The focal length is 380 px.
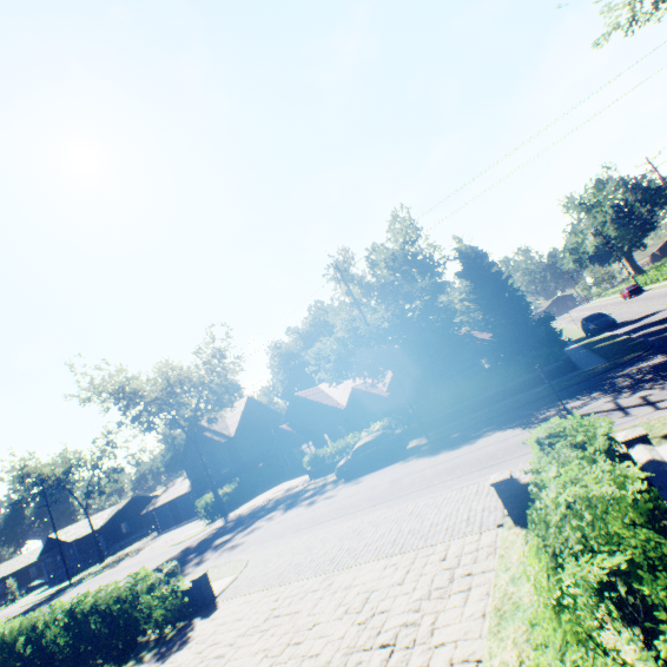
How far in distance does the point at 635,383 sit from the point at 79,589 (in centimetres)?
4391

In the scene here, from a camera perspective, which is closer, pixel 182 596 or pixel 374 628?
pixel 374 628

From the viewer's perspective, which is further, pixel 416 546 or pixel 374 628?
pixel 416 546

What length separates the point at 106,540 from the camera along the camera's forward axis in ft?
192

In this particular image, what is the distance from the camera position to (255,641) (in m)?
8.46

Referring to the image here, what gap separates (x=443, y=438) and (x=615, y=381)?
8395mm

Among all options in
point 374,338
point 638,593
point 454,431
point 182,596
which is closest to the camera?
point 638,593

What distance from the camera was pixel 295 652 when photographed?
23.9 feet

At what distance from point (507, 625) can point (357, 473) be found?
18327 millimetres

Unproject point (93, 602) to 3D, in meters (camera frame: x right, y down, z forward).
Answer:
(-8.56, 9.60, 13.14)

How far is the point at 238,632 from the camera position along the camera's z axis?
9326 mm

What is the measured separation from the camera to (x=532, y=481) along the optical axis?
557cm

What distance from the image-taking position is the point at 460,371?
43.2 m

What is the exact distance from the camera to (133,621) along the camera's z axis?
11.8 metres

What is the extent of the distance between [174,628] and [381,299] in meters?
19.9

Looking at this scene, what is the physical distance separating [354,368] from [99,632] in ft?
60.3

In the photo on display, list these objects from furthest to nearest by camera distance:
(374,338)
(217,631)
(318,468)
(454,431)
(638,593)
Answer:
(318,468) → (374,338) → (454,431) → (217,631) → (638,593)

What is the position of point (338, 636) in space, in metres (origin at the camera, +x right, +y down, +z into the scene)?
(0.08, 5.69, 7.12)

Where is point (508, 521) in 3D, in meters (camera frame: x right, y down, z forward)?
(3.70, 4.01, 8.23)

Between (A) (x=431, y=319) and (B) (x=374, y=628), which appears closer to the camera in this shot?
(B) (x=374, y=628)

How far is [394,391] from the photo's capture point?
3636 cm

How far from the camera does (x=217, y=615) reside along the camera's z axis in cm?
1108

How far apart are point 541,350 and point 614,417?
36.9 ft
